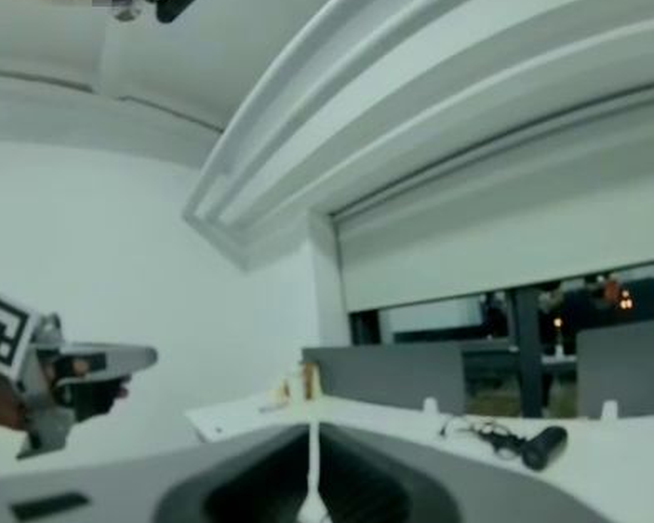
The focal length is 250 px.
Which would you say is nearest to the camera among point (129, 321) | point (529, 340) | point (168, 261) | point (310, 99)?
point (529, 340)

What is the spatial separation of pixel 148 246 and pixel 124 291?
35.9cm

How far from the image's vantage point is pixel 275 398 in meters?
1.14

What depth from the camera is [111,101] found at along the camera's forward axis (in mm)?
1683

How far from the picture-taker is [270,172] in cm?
162.6

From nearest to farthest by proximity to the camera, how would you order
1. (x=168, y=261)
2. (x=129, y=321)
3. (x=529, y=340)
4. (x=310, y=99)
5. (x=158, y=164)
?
(x=529, y=340) < (x=310, y=99) < (x=129, y=321) < (x=168, y=261) < (x=158, y=164)

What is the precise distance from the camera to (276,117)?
6.017ft

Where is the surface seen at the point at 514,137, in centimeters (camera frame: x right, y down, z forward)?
(74.8, -52.1, 86.9)

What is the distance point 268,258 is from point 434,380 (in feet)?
4.44

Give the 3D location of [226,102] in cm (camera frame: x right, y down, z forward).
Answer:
(-100.1, -167.4, 235.5)

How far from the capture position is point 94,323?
1.16 meters

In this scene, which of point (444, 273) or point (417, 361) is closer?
point (417, 361)

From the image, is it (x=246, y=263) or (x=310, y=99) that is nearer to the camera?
(x=310, y=99)

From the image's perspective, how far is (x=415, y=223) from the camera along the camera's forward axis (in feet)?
3.97

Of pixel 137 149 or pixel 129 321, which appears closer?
pixel 129 321

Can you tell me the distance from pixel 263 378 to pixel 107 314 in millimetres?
1144

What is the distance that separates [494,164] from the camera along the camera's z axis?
0.96 m

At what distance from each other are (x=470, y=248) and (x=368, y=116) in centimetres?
73.0

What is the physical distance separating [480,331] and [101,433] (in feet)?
7.18

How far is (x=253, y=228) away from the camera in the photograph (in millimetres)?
1991

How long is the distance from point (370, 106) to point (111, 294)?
1788 mm

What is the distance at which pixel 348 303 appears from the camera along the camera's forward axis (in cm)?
145.7

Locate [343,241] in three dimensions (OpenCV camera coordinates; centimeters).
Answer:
(10.2, -12.3, 154.9)
